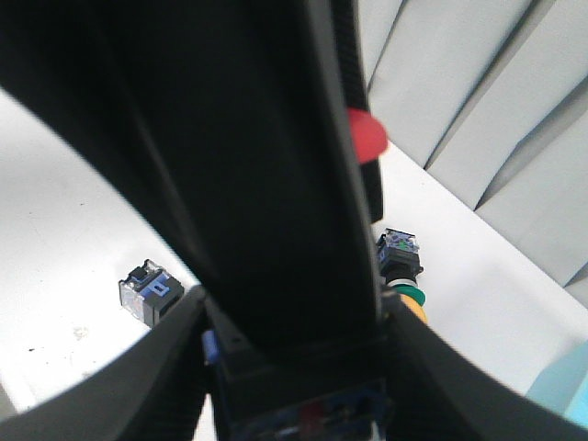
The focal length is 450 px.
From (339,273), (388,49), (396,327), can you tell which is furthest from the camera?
(388,49)

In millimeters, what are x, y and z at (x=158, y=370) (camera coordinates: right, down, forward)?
(-24, 29, 83)

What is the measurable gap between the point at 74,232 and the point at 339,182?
37.8 cm

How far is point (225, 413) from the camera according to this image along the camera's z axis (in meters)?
0.10

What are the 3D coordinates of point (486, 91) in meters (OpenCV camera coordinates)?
(0.204, -0.124, 0.477)

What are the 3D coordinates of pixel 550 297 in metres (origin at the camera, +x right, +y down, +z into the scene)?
(0.292, 0.098, 0.514)

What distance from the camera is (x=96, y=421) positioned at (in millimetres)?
70

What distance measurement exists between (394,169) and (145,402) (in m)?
0.53

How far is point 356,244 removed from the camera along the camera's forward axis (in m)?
0.08

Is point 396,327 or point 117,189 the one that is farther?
point 396,327

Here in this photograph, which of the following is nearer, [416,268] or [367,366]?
[367,366]

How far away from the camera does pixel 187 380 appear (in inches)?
3.83

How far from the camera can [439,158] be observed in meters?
0.57

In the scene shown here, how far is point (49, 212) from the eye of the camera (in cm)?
39.9

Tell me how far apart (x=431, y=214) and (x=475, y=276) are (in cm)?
8.6

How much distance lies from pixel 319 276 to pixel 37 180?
41.2cm

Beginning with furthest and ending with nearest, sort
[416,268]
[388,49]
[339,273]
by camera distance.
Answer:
1. [388,49]
2. [416,268]
3. [339,273]

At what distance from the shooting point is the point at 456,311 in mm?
462

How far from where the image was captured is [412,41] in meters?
0.52

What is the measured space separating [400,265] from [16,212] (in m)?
0.35

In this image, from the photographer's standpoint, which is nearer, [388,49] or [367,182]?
[367,182]

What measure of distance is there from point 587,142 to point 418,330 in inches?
16.54

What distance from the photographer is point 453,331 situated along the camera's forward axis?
44.6 cm
